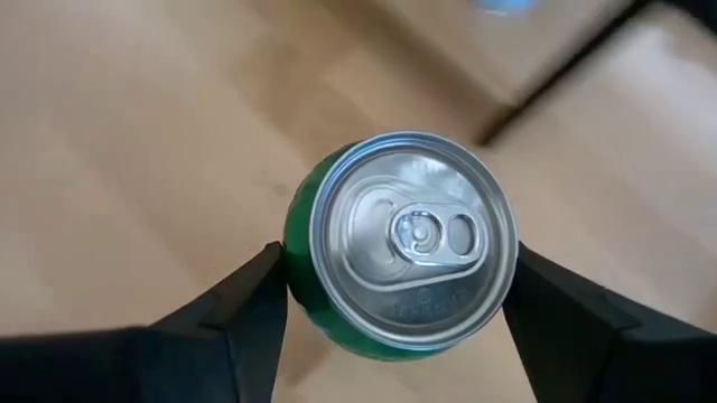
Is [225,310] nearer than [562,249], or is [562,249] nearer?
[225,310]

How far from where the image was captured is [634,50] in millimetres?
260

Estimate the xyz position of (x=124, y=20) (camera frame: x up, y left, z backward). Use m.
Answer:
(0.116, 0.149, -0.228)

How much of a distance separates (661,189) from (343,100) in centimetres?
21.9

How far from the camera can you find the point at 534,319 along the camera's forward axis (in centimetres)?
8.7

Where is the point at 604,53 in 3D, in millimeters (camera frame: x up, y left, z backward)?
(107, -177, -258)

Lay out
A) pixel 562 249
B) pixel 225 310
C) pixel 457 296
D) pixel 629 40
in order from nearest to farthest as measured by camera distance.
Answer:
pixel 225 310 < pixel 457 296 < pixel 562 249 < pixel 629 40

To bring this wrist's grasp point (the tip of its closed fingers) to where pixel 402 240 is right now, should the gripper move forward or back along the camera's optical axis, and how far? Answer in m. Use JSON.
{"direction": "back", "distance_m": 0.019}

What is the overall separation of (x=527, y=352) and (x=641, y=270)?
189 mm

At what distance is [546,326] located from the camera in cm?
8.3

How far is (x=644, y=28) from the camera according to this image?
0.27 m

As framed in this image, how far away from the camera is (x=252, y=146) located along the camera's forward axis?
0.714 ft

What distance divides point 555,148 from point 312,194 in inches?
8.07

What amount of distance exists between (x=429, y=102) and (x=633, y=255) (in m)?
0.16

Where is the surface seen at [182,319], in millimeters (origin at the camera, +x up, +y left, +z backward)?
(-20, 31, -62)

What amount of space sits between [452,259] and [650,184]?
22.8cm

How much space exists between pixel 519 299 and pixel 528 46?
0.676 ft

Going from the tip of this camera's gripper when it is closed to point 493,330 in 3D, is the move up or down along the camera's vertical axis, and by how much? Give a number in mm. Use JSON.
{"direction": "down", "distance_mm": 55}

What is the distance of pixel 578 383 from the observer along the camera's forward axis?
7.3cm

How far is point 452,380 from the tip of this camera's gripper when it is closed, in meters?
0.13

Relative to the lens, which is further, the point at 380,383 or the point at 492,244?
the point at 380,383

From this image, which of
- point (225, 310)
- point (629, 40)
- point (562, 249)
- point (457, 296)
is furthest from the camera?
point (629, 40)

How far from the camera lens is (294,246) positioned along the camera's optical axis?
9.4 cm

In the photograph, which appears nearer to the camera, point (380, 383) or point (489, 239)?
point (489, 239)

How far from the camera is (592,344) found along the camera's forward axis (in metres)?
0.07

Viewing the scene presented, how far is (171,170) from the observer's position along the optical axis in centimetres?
21.0

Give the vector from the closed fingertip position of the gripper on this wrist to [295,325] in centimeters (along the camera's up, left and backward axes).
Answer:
(-4.9, 4.5, -8.8)
